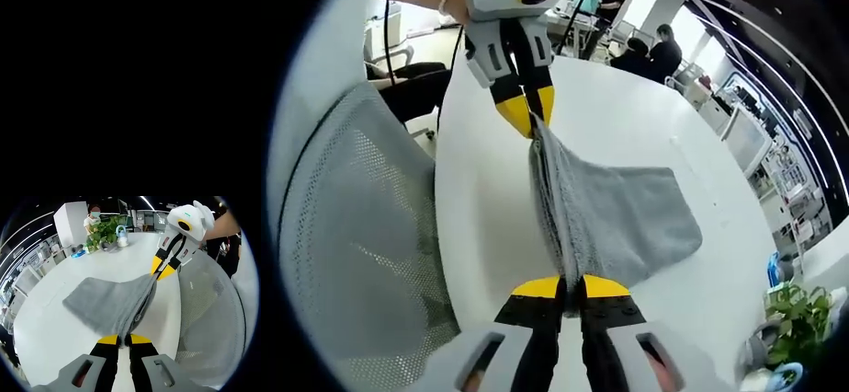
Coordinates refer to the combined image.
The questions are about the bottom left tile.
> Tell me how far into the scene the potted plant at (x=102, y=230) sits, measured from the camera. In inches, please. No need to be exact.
21 in
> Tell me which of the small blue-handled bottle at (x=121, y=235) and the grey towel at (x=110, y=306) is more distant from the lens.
the small blue-handled bottle
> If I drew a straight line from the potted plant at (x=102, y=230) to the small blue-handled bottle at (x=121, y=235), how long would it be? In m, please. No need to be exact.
0.17 m
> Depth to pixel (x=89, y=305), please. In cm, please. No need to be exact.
28 cm
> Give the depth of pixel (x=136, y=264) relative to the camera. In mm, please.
435 mm
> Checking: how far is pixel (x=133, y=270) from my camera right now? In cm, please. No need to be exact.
40 cm
